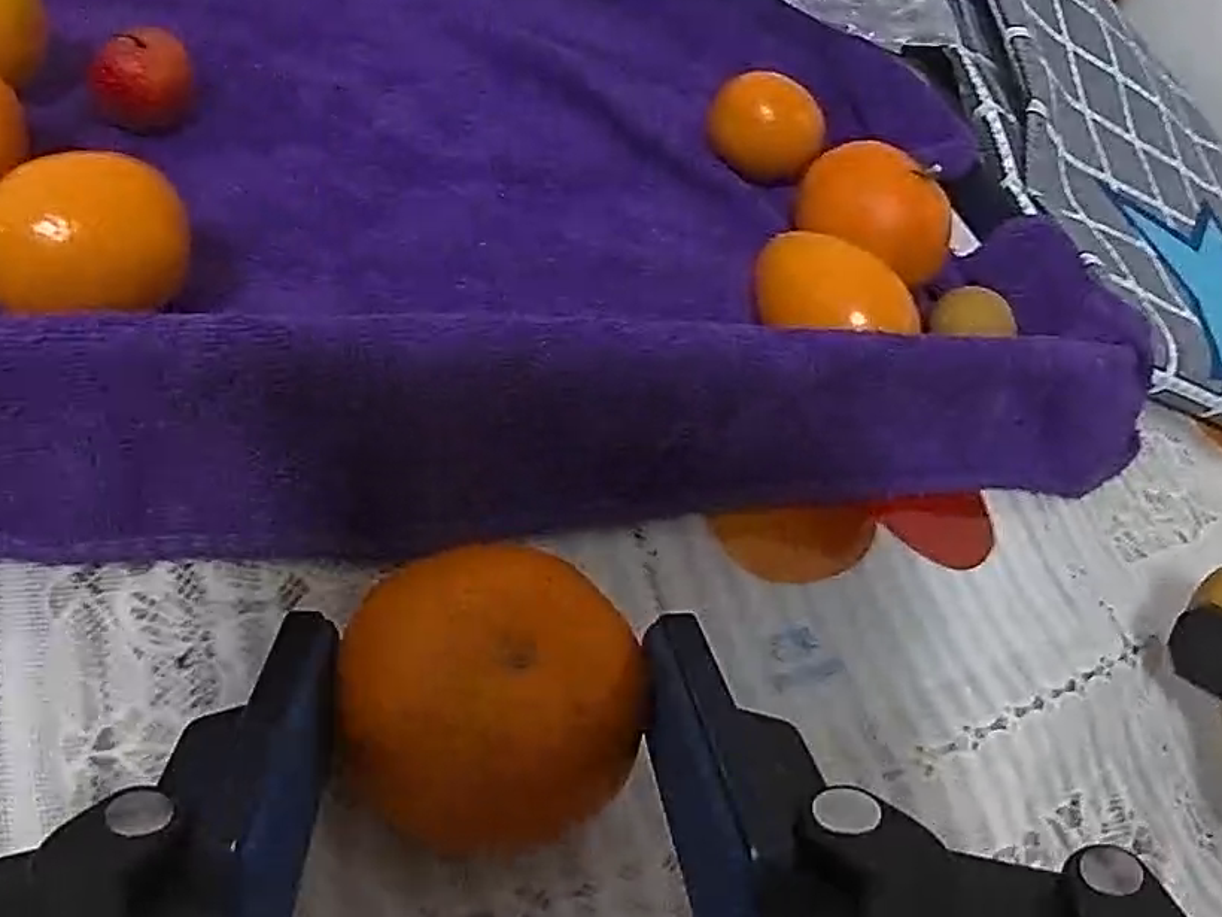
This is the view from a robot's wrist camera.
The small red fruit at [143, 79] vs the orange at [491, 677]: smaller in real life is the small red fruit.
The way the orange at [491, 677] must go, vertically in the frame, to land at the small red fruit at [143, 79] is up.
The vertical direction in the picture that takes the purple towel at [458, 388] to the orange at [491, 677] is down.
